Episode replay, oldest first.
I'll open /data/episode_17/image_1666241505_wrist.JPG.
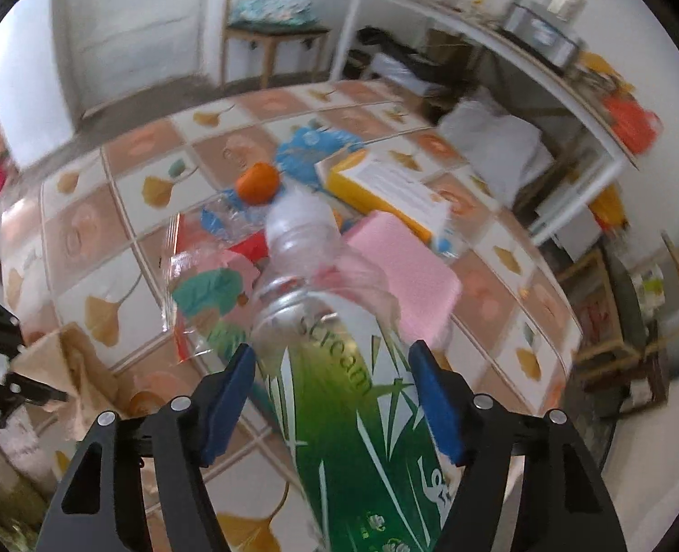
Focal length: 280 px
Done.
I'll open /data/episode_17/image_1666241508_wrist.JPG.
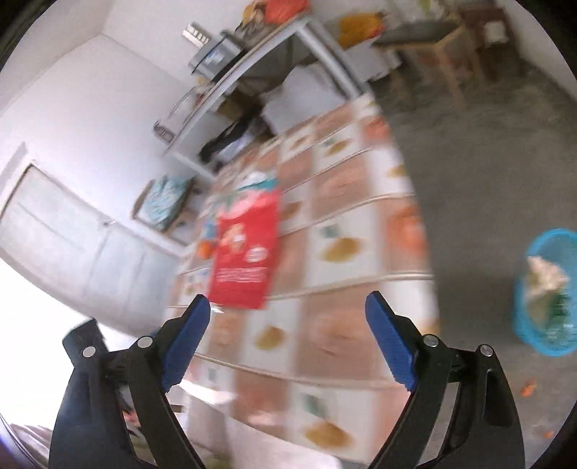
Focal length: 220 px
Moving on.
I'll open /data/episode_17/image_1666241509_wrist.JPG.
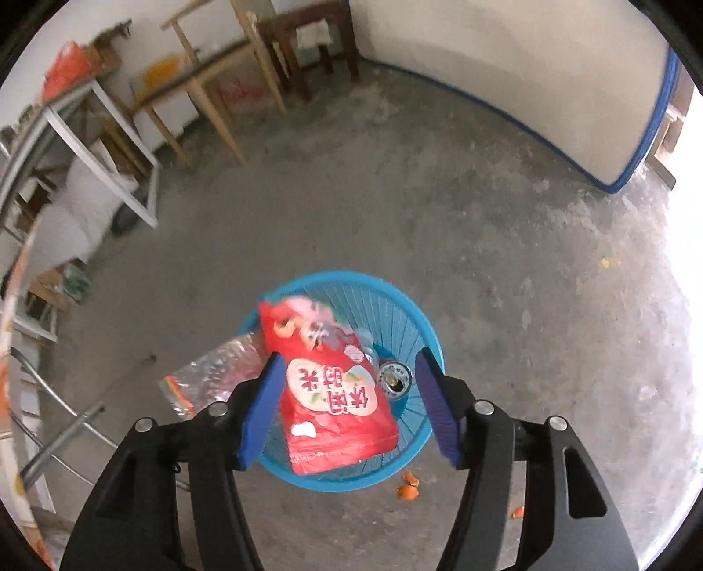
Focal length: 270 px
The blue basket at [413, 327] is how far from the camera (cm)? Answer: 28cm
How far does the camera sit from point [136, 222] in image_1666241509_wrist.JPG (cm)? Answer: 92cm
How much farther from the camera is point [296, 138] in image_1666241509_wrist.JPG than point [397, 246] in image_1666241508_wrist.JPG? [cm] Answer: 64cm
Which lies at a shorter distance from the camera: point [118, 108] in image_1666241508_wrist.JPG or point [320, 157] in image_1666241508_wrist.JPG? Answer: Point [320, 157] in image_1666241508_wrist.JPG
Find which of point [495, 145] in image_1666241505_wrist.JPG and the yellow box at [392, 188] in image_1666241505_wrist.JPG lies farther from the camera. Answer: Point [495, 145] in image_1666241505_wrist.JPG
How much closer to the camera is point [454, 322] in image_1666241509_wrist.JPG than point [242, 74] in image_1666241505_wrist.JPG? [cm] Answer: 72cm
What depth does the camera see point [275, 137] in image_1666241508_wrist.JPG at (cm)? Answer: 58cm
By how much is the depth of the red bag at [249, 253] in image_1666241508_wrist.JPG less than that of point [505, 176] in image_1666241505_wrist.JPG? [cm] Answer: 80cm
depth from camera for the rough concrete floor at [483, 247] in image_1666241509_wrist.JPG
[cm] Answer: 53cm
